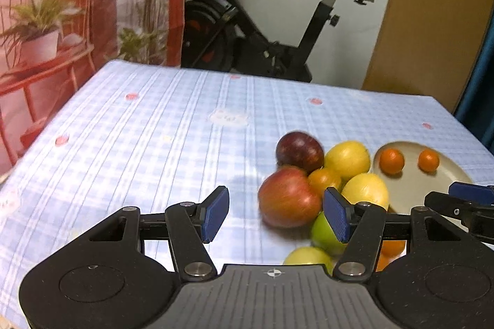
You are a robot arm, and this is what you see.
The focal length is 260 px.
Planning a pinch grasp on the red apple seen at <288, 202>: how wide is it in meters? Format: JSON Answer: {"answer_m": 0.056}
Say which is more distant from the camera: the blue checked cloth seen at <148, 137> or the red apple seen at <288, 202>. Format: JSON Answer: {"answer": "blue checked cloth"}
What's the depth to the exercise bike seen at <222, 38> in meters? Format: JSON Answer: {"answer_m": 1.225}
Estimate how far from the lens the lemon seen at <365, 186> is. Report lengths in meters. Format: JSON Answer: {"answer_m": 0.265}
